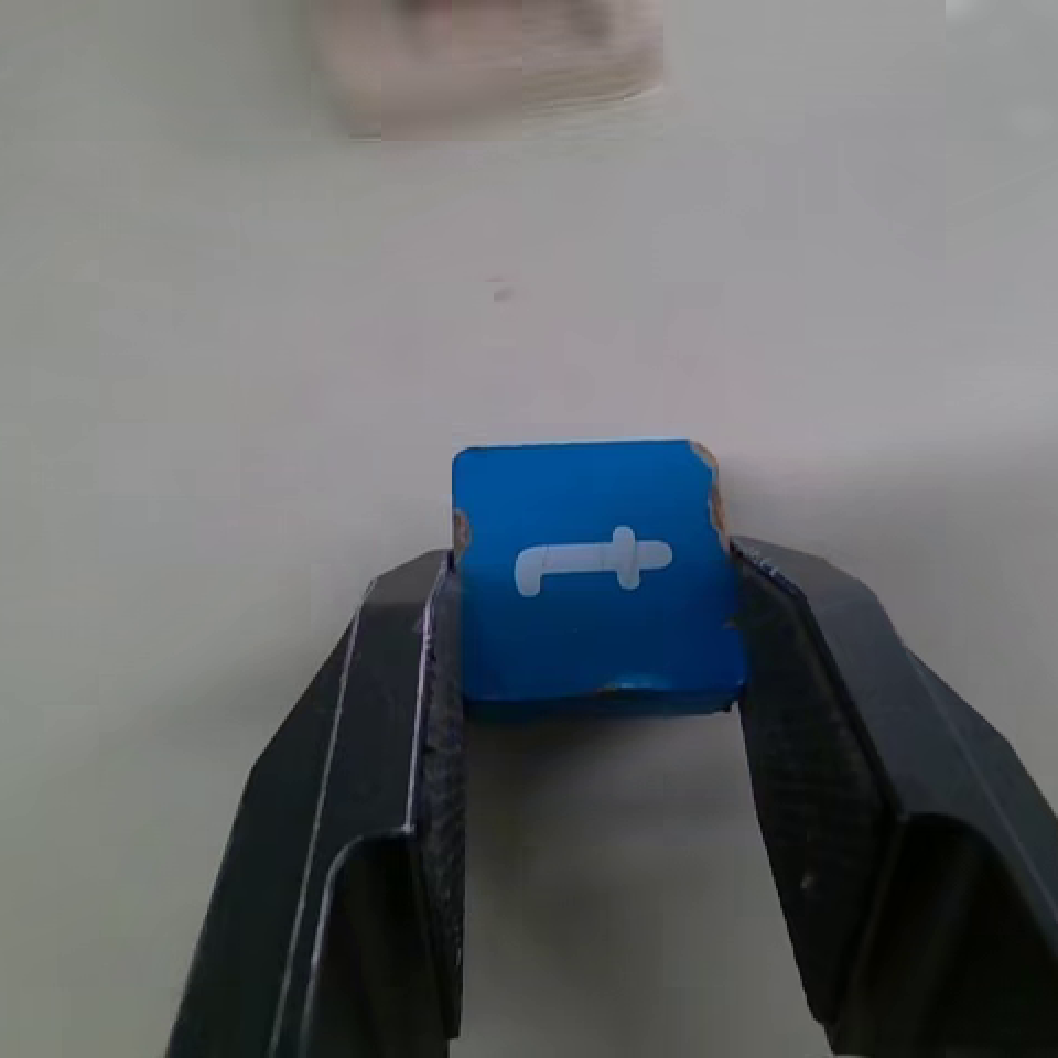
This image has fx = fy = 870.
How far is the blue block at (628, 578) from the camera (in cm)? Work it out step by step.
Physical size ≈ 2.9 cm
Opposite edges: (463, 586), (731, 574)
Size in the image = √((731 - 463)² + (586 - 574)²) = 268 px
Depth = focal length · physical size / size in the image = 870 · 2.9 / 268 = 9.4 cm
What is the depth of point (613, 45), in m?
0.161
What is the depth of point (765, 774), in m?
0.082
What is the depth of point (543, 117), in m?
0.152
